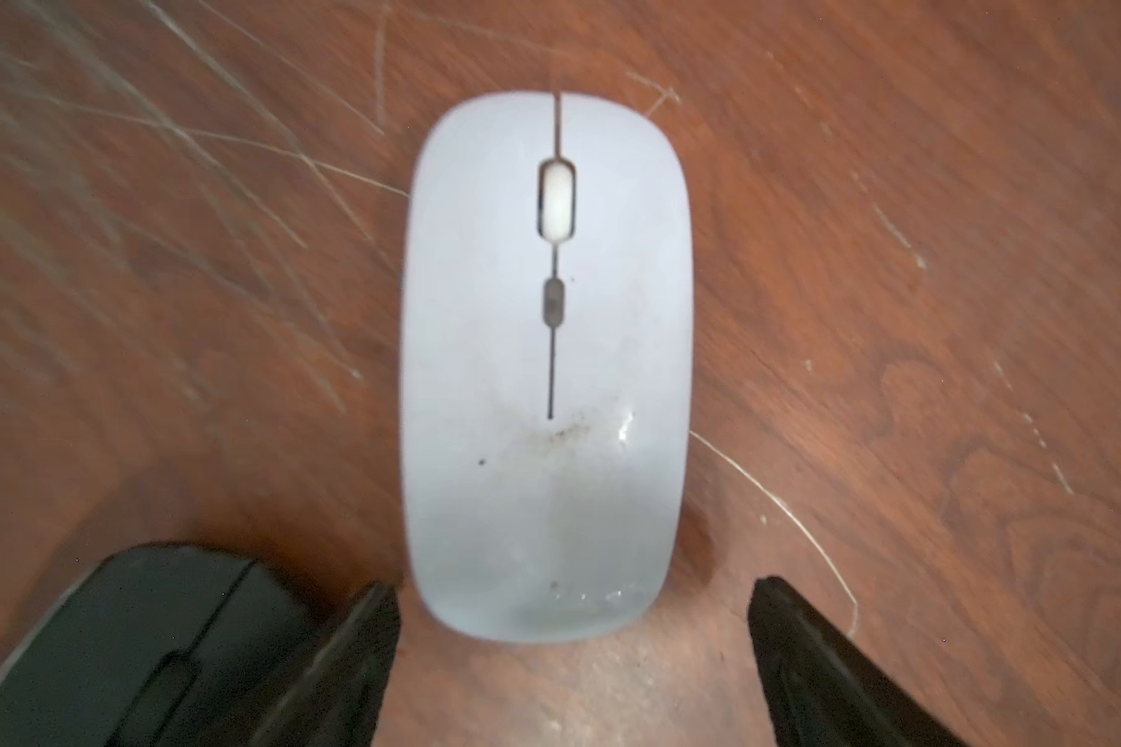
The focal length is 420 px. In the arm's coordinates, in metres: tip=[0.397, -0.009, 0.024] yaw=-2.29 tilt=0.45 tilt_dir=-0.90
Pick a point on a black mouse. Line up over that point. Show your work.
Black mouse: pixel (180, 649)
Where the gripper would land: (579, 606)
Offset right in the image ≈ -0.080 m
Offset up in the image ≈ -0.002 m
Image right, in the arm's axes = (cos(yaw), sin(yaw)) = (cos(-2.29), sin(-2.29)) = (-0.659, -0.752)
Image up, in the arm's axes = (-sin(yaw), cos(yaw)) = (0.752, -0.659)
Move = offset right × image right + offset up × image up = -0.080 × (-0.659, -0.752) + (-0.002) × (0.752, -0.659) = (0.051, 0.061) m
New position = tip + move = (0.397, -0.009) + (0.051, 0.061) = (0.448, 0.052) m
Length of the move = √(0.051² + 0.061²) = 0.080 m
Already lined up (within 0.02 m)? 0.080 ≥ 0.02, so no
